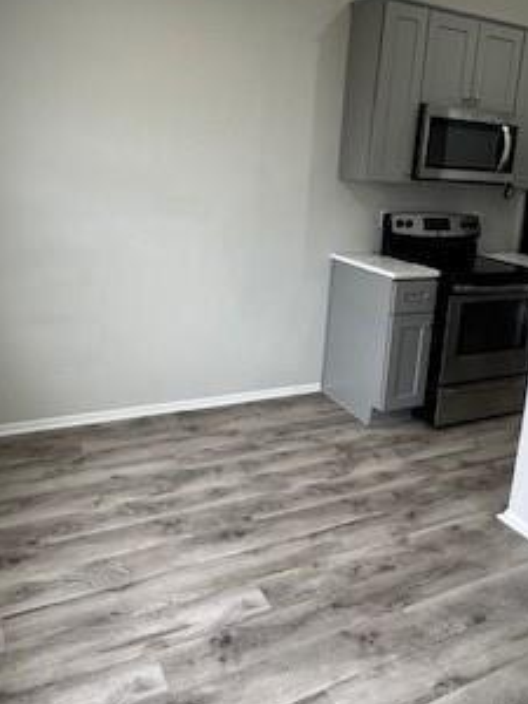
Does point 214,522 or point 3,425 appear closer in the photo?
point 214,522

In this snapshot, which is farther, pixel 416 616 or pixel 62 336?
pixel 62 336

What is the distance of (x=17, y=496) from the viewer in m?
2.72

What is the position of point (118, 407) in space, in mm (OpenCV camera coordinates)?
(-770, 266, 3419)

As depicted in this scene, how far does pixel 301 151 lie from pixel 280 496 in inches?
71.2

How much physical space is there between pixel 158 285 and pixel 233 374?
70cm

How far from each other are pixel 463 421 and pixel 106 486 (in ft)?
6.34

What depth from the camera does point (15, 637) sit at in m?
2.03

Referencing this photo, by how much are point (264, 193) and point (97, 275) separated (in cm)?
99

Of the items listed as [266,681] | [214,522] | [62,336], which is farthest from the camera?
[62,336]

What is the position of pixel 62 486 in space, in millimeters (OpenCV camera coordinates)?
(-859, 551, 2800)

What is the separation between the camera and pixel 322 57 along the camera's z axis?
126 inches

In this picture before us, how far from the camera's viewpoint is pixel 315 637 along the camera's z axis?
2.07 metres

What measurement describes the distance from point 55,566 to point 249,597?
0.69 metres

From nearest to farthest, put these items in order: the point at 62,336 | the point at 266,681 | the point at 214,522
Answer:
the point at 266,681
the point at 214,522
the point at 62,336

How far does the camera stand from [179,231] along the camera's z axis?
3.22 metres

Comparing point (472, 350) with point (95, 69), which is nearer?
point (95, 69)

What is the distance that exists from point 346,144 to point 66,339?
5.97ft

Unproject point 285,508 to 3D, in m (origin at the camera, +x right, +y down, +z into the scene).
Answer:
(0.09, 0.63, 2.72)

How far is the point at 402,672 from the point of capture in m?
1.96

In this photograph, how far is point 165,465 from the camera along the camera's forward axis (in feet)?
9.82

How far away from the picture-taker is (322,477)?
297 cm

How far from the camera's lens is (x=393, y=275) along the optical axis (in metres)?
3.12
